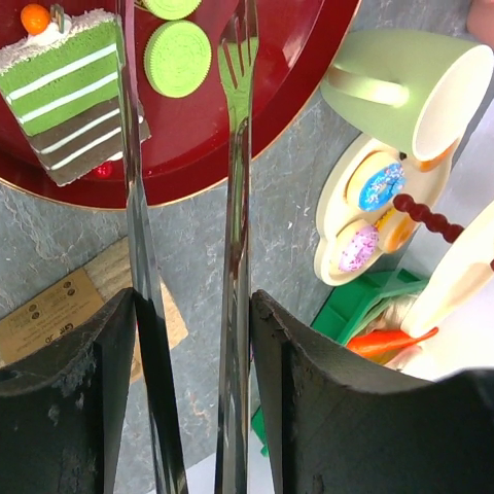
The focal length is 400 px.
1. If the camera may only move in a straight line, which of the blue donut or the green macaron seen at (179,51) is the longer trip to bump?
The blue donut
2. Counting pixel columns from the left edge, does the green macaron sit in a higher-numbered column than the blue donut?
No
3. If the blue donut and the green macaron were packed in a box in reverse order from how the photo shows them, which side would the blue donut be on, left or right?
Left
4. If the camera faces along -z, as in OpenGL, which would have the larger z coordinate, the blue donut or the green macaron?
The green macaron
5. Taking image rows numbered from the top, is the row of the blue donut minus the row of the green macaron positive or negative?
Positive
